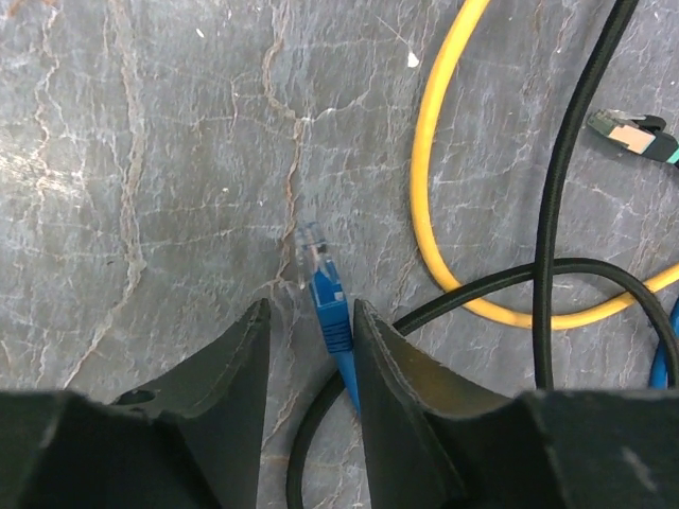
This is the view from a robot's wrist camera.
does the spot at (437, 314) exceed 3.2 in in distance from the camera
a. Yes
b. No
a. Yes
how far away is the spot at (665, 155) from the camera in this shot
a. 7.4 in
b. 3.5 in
a. 7.4 in
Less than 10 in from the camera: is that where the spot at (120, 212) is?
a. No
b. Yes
b. Yes
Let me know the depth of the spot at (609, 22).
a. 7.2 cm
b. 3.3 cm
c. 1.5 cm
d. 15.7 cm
d. 15.7 cm
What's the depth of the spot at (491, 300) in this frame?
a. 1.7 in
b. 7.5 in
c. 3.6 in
b. 7.5 in
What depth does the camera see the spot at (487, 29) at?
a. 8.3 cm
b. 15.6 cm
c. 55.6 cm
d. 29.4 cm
b. 15.6 cm
